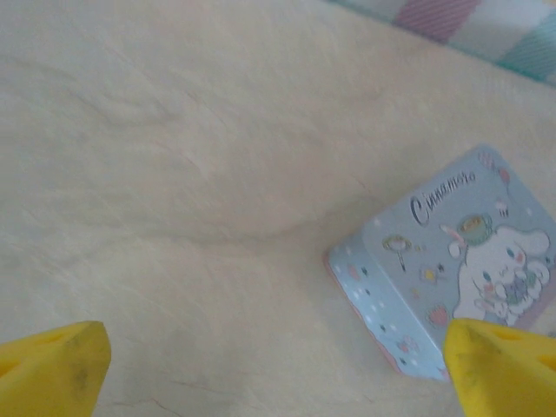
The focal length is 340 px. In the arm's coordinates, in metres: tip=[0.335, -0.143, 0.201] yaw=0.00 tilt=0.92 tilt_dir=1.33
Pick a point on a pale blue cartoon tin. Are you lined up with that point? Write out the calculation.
Pale blue cartoon tin: at (464, 248)
Spot straight below the gripper: (202, 355)
Error right in the image: about 0.179 m
Error up in the image: about 0.072 m
Image right, in the arm's axes = (cos(yaw), sin(yaw)) = (cos(0.00), sin(0.00)) = (1.000, 0.000)
Image up, in the arm's axes = (-sin(yaw), cos(yaw)) = (0.000, 1.000)
Move = error right * image right + error up * image up = 0.179 * (1.000, 0.000) + 0.072 * (0.000, 1.000) = (0.179, 0.072) m
Goal = tip + move = (0.335, -0.143) + (0.179, 0.072) = (0.514, -0.071) m
Length of the move = sqrt(0.179^2 + 0.072^2) = 0.193 m
Lined up (within 0.02 m)? 0.193 >= 0.02, so no
